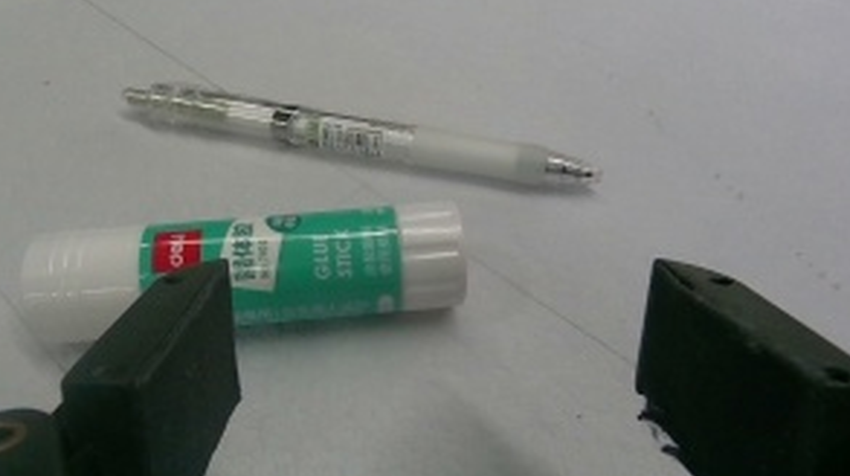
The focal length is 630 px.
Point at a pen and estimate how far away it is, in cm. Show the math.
Pixel: (361, 137)
Edge pixels: (125, 97), (597, 178)
Span in pixels = √((597 − 125)² + (178 − 97)²) = 479 px
True span ≈ 15.0 cm
Distance from the camera = focal length × true span ÷ span in pixels = 630 × 15.0 ÷ 479 = 19.7 cm
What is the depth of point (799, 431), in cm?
6.7
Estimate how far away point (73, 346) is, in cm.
15.0
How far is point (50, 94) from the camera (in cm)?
21.5
